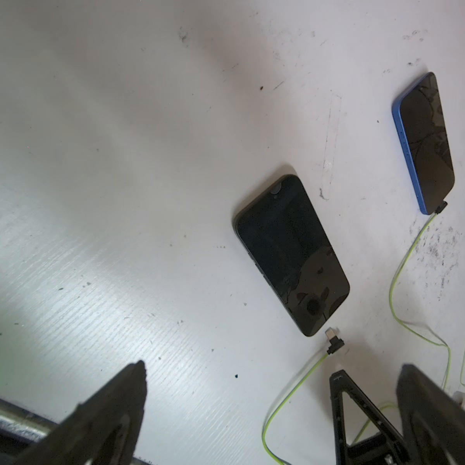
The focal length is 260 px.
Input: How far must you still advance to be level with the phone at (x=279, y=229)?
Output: 5.4 inches
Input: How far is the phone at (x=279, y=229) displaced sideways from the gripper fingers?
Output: right: 0.3 inches
